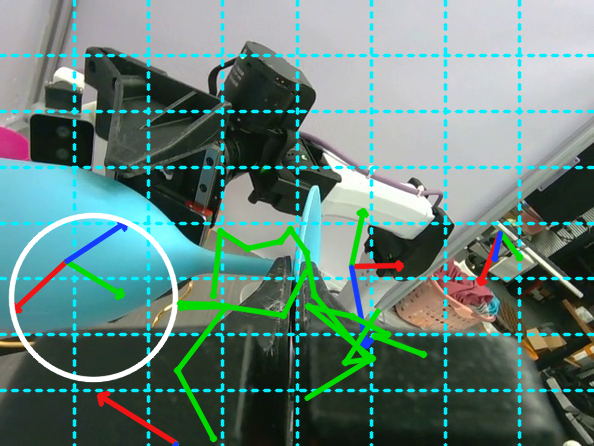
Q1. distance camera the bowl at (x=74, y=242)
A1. 5.7 inches

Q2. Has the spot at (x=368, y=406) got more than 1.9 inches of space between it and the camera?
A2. nope

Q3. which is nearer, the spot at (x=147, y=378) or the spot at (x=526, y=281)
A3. the spot at (x=147, y=378)

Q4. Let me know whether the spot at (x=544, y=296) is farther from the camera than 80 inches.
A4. yep

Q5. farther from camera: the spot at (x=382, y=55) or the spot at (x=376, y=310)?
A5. the spot at (x=376, y=310)

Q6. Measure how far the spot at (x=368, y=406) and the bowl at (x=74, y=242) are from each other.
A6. 5.9 inches

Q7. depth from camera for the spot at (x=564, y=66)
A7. 27.8 inches

